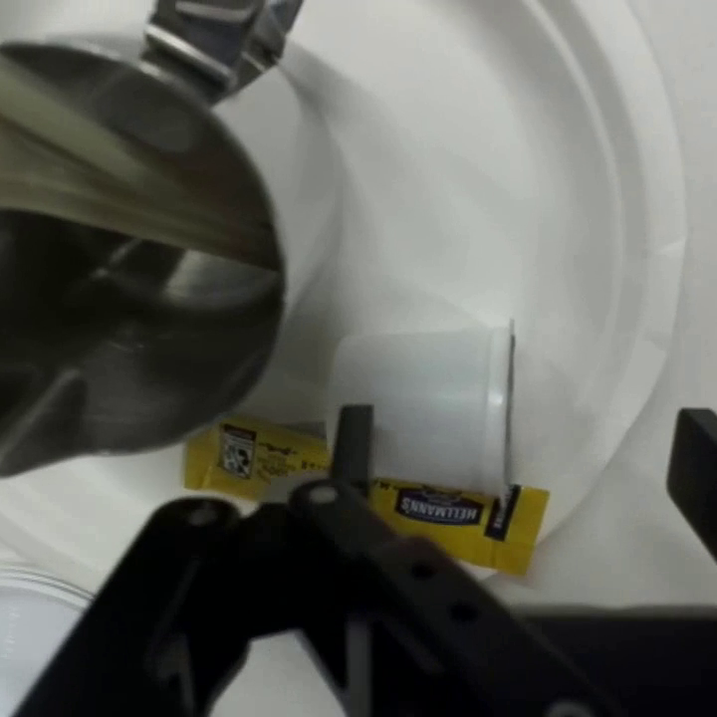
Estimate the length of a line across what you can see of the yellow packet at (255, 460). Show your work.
Real size ≈ 2.3 cm
Edges: (249, 499), (263, 422)
Size in pixels = √((263 − 249)² + (499 − 422)²) = 78 px
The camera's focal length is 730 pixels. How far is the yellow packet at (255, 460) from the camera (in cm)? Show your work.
Distance = focal length × real size / size in pixels = 730 × 2.3 / 78 = 21.5 cm
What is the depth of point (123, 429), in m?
0.129
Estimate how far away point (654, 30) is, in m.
0.185
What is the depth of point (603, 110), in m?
0.177
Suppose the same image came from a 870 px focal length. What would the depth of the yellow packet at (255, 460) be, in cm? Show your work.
Distance = focal length × real size / size in pixels = 870 × 2.3 / 78 = 25.7 cm
